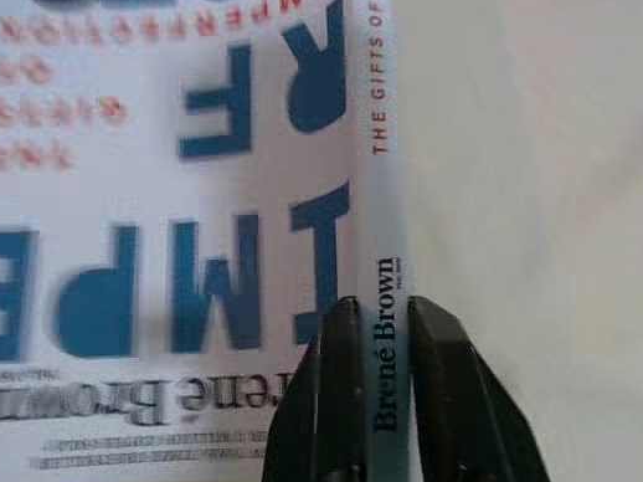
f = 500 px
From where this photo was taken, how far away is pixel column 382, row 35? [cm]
10.8cm, roughly.

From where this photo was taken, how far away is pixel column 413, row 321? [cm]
9.6cm, roughly.

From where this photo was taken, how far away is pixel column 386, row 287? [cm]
9.5cm, roughly.

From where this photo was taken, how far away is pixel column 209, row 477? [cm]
10.3cm, roughly.

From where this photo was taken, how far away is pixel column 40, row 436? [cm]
10.6cm, roughly.

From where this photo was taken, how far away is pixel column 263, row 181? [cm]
12.3cm, roughly.

